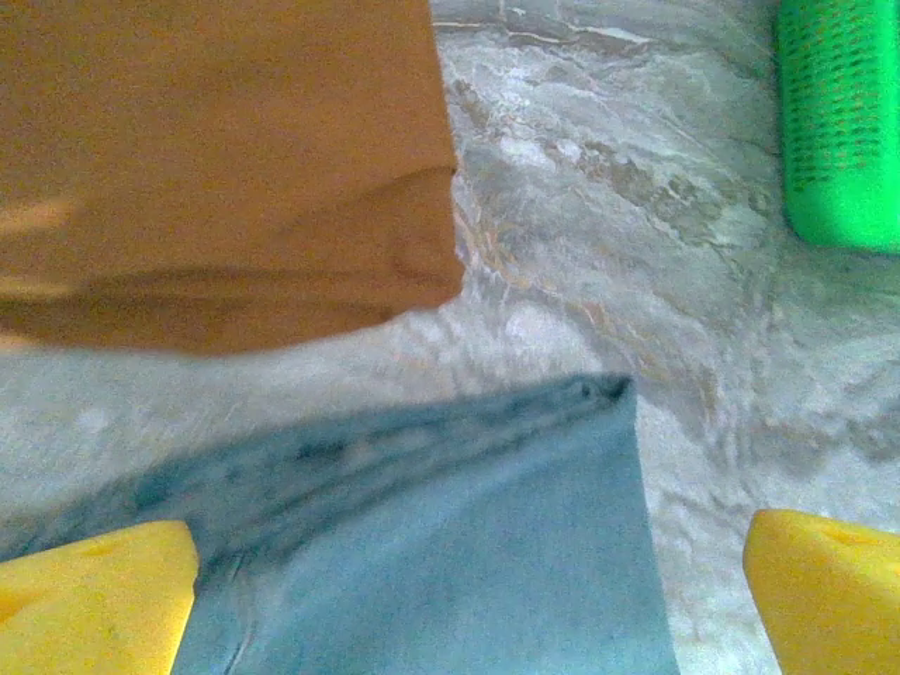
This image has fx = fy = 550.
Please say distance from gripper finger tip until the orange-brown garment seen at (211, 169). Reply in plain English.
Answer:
The orange-brown garment seen at (211, 169) is 20.3 centimetres away.
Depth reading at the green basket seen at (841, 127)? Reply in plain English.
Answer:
Roughly 35.6 centimetres from the viewpoint.
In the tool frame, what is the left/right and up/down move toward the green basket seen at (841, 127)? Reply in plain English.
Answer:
The in-plane displacement from the gripper axis to the green basket seen at (841, 127) amounts to 24.6 centimetres right and 4.3 centimetres up.
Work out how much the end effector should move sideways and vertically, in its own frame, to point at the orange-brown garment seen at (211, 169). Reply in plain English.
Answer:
Aligning the claw with the orange-brown garment seen at (211, 169) in gripper coordinates takes 10.7 centimetres left and 3.6 centimetres up.
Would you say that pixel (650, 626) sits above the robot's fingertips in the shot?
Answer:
No.
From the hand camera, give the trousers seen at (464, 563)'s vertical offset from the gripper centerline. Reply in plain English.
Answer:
Should be 13.7 centimetres down.
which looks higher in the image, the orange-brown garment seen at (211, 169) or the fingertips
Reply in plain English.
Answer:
In the image, the orange-brown garment seen at (211, 169) appears higher than the fingertips.
